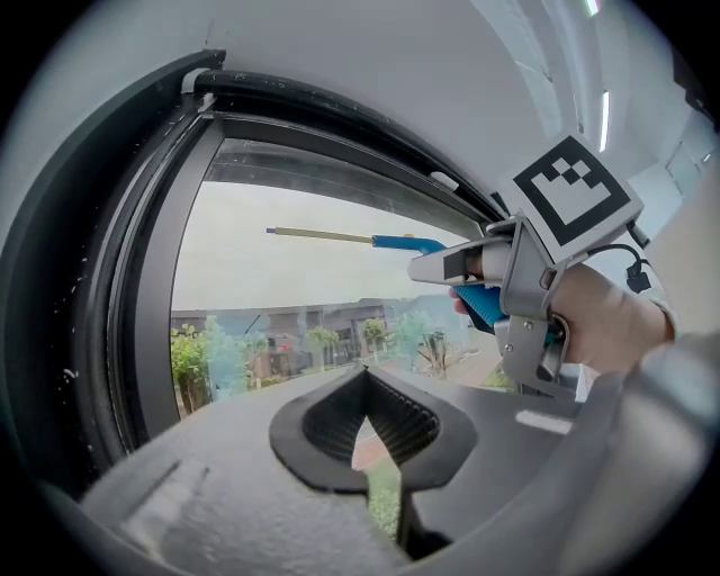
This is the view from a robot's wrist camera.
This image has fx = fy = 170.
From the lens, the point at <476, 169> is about 41.1 centimeters away.
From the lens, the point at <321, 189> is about 25.6 centimeters away.
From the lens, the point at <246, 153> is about 18.7 centimeters away.
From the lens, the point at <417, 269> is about 15.8 centimeters away.
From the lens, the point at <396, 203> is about 33.6 centimeters away.
